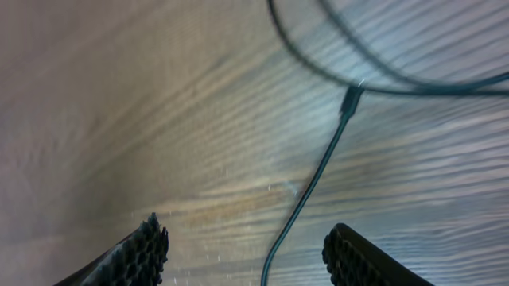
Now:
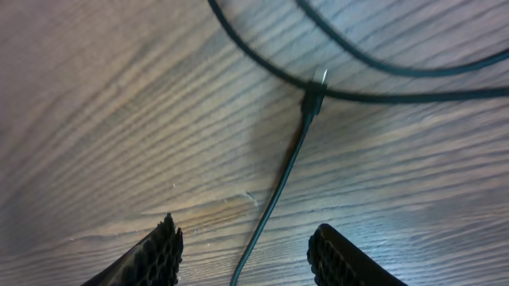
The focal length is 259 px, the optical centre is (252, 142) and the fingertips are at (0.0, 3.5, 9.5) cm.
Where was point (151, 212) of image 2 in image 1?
[203, 194]
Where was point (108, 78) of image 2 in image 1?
[188, 82]
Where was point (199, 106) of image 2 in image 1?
[256, 107]
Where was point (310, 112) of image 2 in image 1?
[347, 110]
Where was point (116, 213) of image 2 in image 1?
[174, 193]
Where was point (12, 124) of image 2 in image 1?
[107, 115]
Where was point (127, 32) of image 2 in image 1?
[208, 49]
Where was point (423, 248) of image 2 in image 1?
[444, 243]
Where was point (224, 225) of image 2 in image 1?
[265, 209]
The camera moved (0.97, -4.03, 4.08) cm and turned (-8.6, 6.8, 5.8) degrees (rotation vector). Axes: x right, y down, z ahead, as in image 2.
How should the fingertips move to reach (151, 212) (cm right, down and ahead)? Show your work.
Same point in image 1: (203, 194)
Lens distortion: small
Without the rotation = (203, 194) rotated by (8.6, -6.8, -5.8) degrees = (175, 162)
Parallax in y = 162 - 212 = -50 px
Pixels from centre = 162 - 142 = 20 px
Depth = (focal length * move down - pixels from centre * move ahead) / parallax = (259 * (-4.03) - 20 * 4.08) / (-50) = (-1043.77 - 81.6) / (-50) = -1125.37 / (-50) = 22.5 cm
Right of the camera = (x - centre x) * depth / focal length = (151 - 252) * 22.5 / 259 = -8.8 cm
Down from the camera = (y - centre y) * depth / focal length = (212 - 142) * 22.5 / 259 = 6.1 cm
Offset = (right, down, depth) - fingertips = (-8.8, 6.1, 22.5) - (0.0, 3.5, 9.5) = (-8.8, 2.6, 13.0) cm
If I closed now, would that point be between the fingertips? no
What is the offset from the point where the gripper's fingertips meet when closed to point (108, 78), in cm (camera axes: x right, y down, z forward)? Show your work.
Same point in image 1: (188, 82)
Lens distortion: small
Without the rotation = (188, 82) rotated by (8.6, -6.8, -5.8) degrees = (142, 45)
Parallax in x = 142 - 108 = 34 px
Pixels from centre = 142 - 252 = -110 px
Depth = (focal length * move right - pixels from centre * move ahead) / parallax = (259 * 0.97 - (-110) * 4.08) / 34 = (251.23 - (-448.8)) / 34 = 700.03 / 34 = 20.6 cm
Right of the camera = (x - centre x) * depth / focal length = (108 - 252) * 20.6 / 259 = -11.5 cm
Down from the camera = (y - centre y) * depth / focal length = (78 - 142) * 20.6 / 259 = -5.1 cm
Offset = (right, down, depth) - fingertips = (-11.5, -5.1, 20.6) - (0.0, 3.5, 9.5) = (-11.5, -8.6, 11.1) cm
If I closed now, would that point be between the fingertips? no
